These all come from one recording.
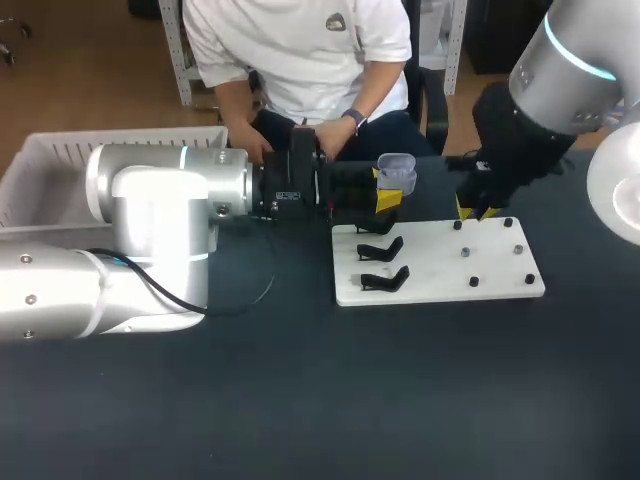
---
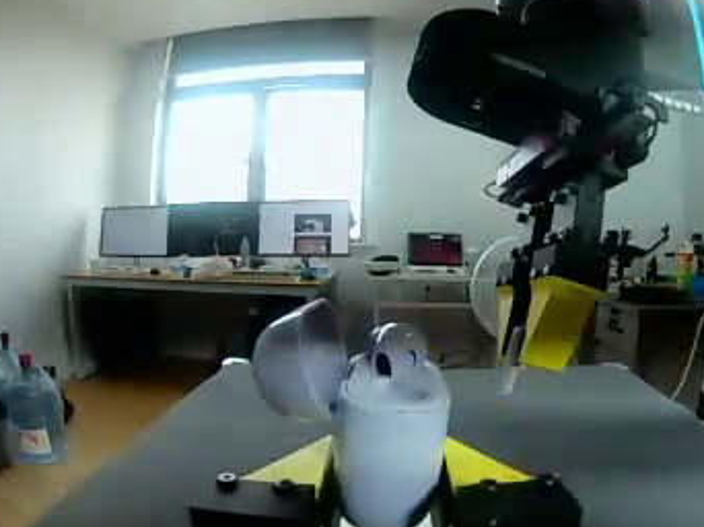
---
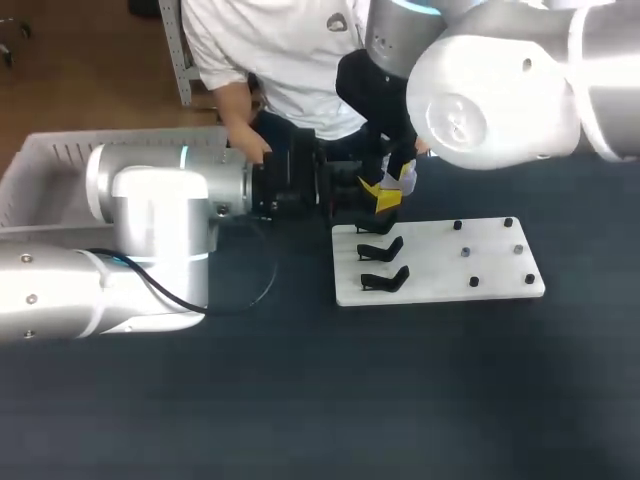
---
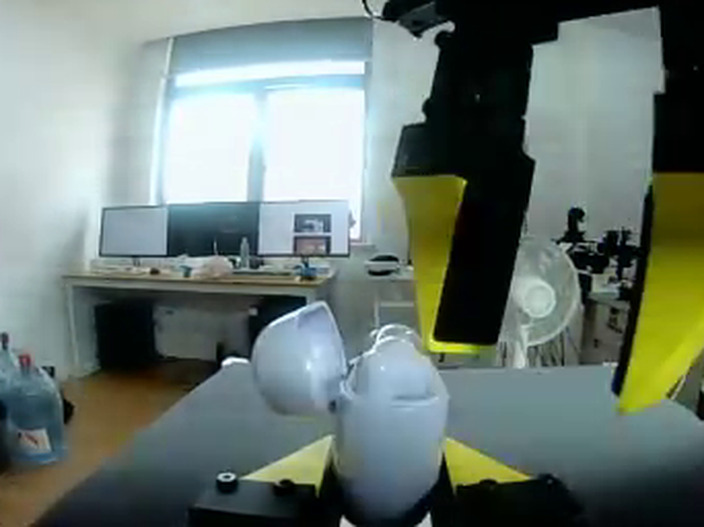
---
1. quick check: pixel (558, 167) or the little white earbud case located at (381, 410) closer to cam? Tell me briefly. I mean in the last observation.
The little white earbud case located at (381, 410) is closest.
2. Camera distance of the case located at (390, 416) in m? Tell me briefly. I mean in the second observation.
Roughly 0.09 m from the viewpoint.
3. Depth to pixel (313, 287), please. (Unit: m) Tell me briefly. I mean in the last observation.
2.18 m or so.
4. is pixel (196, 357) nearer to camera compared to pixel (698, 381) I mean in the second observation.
no
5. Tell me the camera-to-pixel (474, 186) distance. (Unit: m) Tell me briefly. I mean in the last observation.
0.09 m or so.
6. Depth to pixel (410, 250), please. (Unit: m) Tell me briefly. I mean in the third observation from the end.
Somewhere near 2.70 m.
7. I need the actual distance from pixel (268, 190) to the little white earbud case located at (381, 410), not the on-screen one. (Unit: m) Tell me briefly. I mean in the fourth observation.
Just about 3.06 m.
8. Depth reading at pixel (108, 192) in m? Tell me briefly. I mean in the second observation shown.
I'd say 2.85 m.
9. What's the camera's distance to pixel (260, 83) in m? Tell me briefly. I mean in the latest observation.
Roughly 2.99 m.
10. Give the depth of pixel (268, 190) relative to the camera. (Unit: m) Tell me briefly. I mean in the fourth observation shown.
3.03 m from the camera.
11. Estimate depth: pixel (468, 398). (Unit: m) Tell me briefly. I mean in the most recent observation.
0.55 m.
